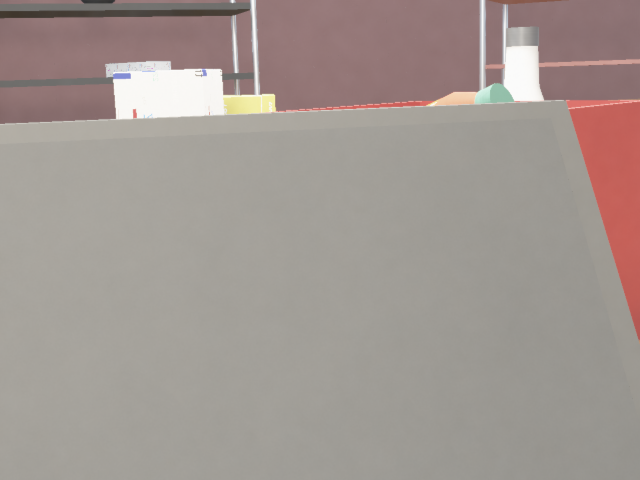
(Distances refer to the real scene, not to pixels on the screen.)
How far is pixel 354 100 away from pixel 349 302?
402.8 centimetres

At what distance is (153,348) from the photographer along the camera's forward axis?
0.267 meters

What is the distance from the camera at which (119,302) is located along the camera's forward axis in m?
0.271

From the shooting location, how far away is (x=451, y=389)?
0.908ft

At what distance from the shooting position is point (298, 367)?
272 millimetres

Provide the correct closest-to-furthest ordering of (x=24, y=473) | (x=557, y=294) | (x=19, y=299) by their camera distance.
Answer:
(x=24, y=473)
(x=19, y=299)
(x=557, y=294)

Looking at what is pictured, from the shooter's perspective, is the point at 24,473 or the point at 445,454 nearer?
the point at 24,473

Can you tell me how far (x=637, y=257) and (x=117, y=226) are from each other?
0.415 m

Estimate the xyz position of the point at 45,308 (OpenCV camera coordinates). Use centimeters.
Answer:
(-8.8, 2.2, 26.7)

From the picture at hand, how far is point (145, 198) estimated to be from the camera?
0.287m

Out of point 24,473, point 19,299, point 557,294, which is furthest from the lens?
point 557,294

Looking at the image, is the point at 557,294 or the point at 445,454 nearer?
the point at 445,454

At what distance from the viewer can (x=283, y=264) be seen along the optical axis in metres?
0.286

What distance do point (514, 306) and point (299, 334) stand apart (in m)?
0.077

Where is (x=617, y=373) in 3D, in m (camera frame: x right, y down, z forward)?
(0.103, 0.046, 0.289)

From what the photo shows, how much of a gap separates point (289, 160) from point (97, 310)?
0.284 ft

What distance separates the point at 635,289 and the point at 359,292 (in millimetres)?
362

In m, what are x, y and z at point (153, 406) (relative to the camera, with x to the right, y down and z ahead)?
(-0.052, 0.052, 0.260)

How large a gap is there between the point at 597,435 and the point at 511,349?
40 mm

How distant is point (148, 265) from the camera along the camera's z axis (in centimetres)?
27.8

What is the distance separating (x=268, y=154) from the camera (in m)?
0.302

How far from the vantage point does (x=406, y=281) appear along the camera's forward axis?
290 millimetres
